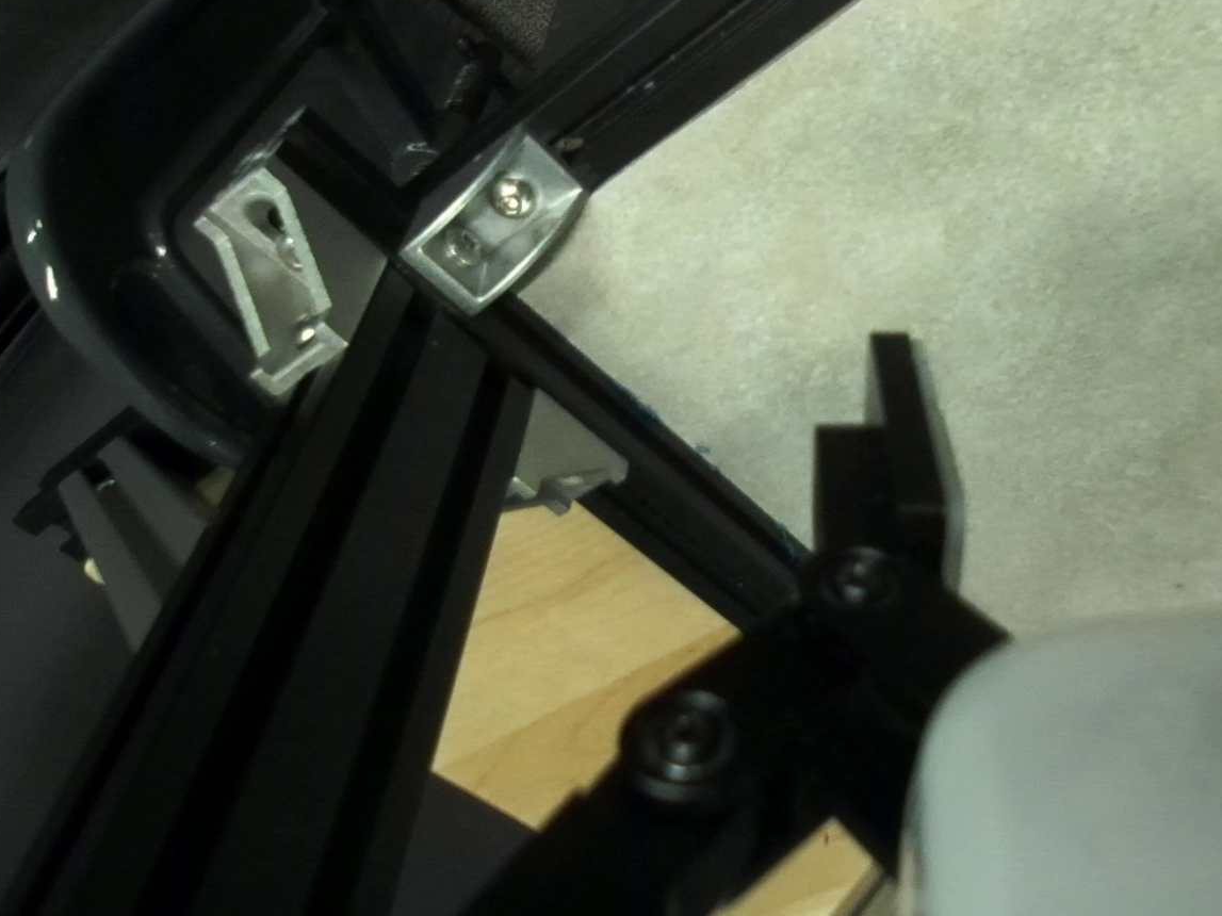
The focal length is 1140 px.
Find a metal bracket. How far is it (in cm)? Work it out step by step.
Pixel: (493, 226)
Edges: (433, 288), (553, 155)
Span in the image = sqrt((553 - 433)**2 + (288 - 155)**2) = 179 px
Real span ~ 3.5 cm
Depth = focal length * real span / span in the image = 1140 * 3.5 / 179 = 22.3 cm
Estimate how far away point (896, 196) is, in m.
0.23
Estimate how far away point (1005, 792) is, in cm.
7.0
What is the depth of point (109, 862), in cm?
12.6
